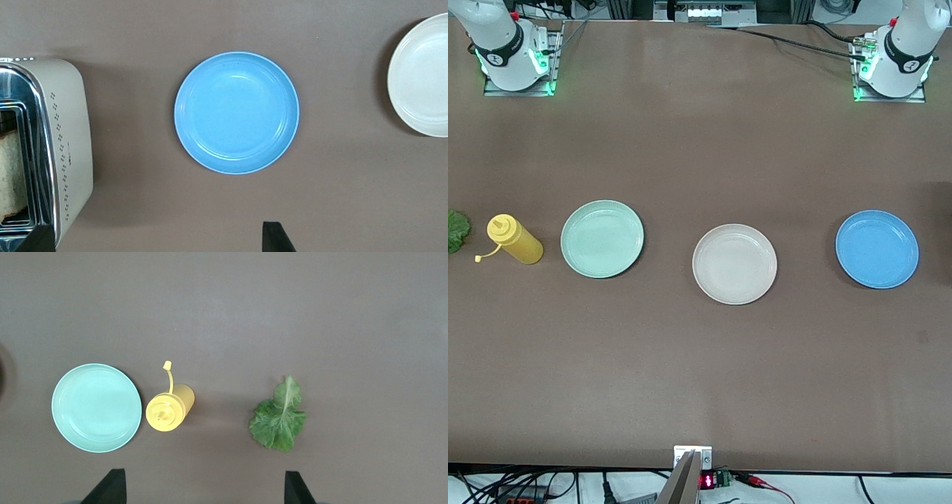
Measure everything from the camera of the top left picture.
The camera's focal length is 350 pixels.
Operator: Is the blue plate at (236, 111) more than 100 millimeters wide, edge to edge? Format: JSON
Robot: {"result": true}
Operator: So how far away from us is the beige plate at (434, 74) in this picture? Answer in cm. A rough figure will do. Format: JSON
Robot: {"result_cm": 56}
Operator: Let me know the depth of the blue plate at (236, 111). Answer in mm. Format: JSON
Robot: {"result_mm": 575}
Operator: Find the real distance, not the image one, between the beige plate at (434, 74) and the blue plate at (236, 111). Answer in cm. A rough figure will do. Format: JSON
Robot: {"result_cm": 32}
